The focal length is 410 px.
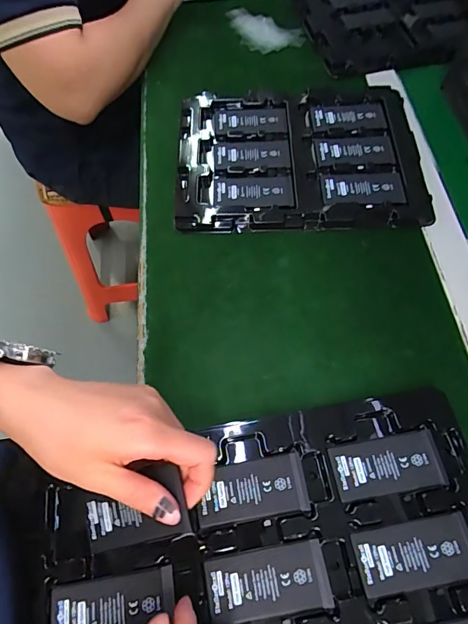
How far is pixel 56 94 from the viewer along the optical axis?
1.617 ft

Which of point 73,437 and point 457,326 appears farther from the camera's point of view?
point 457,326

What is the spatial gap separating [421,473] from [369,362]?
3.91 inches

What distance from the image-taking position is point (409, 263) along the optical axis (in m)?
0.417

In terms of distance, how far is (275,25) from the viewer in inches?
24.59

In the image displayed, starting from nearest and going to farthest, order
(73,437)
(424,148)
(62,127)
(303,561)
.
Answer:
(73,437), (303,561), (424,148), (62,127)

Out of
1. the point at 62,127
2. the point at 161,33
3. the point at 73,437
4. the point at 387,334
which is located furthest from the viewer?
the point at 62,127

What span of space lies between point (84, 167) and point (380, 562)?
726 mm

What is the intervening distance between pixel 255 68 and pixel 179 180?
21.8 centimetres

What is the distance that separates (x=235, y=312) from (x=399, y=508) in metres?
0.214

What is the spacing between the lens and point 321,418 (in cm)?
33.4

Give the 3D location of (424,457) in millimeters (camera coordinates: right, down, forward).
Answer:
(150, 115, 315)

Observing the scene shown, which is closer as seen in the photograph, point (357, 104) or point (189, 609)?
point (189, 609)

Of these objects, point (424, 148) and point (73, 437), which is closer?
point (73, 437)

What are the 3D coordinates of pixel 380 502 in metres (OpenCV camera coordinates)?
(0.110, 0.144, 0.299)

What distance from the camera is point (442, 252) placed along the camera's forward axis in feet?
1.386

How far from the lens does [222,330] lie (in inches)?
15.13

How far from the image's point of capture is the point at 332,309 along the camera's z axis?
39.4 centimetres

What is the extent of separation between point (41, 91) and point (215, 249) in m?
0.290

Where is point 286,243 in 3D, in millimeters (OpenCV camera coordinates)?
(55, -71, 434)

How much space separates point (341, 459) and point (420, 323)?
6.11 inches

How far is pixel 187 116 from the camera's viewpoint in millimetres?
530

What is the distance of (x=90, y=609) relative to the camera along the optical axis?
0.885 ft
